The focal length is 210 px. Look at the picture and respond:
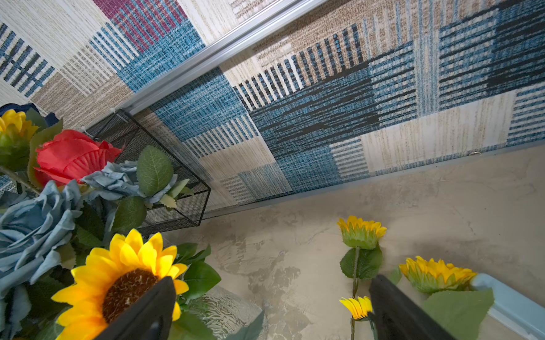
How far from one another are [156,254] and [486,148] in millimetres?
607

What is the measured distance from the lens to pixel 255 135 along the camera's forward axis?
0.510 m

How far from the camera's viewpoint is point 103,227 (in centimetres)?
22.2

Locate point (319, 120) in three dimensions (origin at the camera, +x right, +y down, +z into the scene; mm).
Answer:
(103, -103, 461)

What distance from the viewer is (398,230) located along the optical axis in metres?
0.395

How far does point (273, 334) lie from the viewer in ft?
1.248

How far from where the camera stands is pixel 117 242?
15.3 cm

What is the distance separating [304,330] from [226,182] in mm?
403

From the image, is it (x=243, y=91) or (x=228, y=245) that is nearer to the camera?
(x=243, y=91)

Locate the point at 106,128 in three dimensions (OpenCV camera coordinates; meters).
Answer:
(-0.397, -0.092, 0.499)

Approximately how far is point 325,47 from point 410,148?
28.1 cm

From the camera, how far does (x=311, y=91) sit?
426mm

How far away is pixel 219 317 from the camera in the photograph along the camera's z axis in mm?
317

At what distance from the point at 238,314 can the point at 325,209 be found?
0.279m

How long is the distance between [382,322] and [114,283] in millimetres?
169

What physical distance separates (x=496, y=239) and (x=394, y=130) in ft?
0.772

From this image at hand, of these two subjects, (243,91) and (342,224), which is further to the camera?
(243,91)

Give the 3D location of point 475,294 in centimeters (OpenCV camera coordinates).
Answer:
(25.1, 14.4, 25.5)

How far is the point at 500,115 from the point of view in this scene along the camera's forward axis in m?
0.387

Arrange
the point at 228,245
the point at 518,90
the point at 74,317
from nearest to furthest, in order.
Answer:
the point at 74,317 → the point at 518,90 → the point at 228,245

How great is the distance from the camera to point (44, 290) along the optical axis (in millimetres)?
174

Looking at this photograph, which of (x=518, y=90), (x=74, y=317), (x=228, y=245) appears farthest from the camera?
(x=228, y=245)
